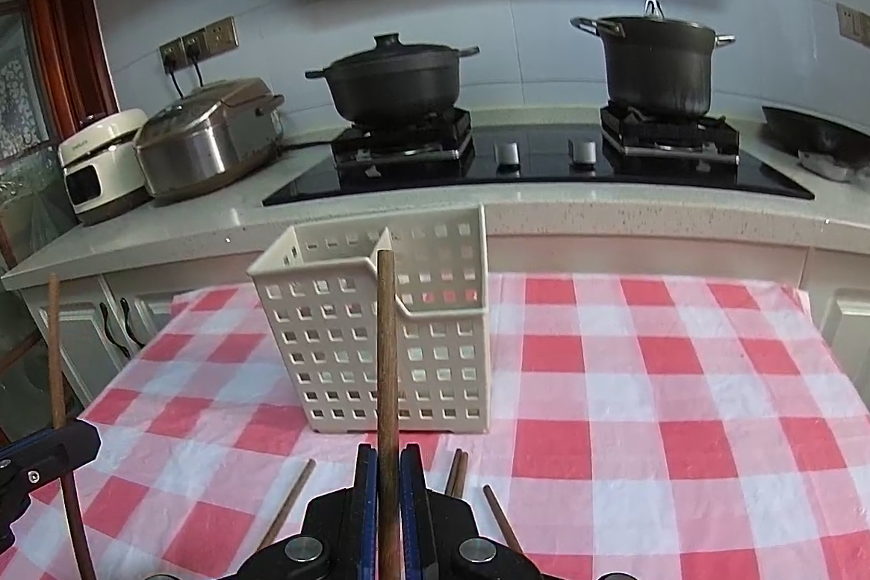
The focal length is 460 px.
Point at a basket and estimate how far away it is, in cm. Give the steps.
Position in the image: (315, 276)
Edges: (271, 329), (486, 319)
Apparent size = √((486 - 271)² + (329 - 319)²) = 215 px
Real size ≈ 14.4 cm
Distance from the camera = focal length × real size / apparent size = 460 × 14.4 / 215 = 30.8 cm
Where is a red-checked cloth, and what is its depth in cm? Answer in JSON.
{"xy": [680, 435], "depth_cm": 28.7}
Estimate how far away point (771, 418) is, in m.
0.27
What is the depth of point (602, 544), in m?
0.24
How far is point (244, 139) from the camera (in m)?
0.84
